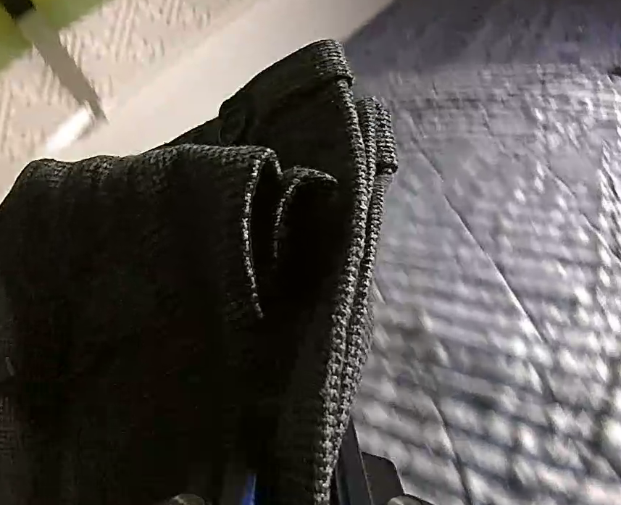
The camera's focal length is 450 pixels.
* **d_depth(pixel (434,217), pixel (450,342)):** 11.9 centimeters
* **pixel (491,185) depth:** 48.8 centimeters
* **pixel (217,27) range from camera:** 82.1 centimeters
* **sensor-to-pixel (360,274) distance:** 10.0 centimeters
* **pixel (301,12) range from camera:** 98.5 centimeters
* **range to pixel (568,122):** 50.4 centimeters
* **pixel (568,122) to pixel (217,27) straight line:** 67.7 centimeters
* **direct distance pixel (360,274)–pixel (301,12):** 106.8 centimeters
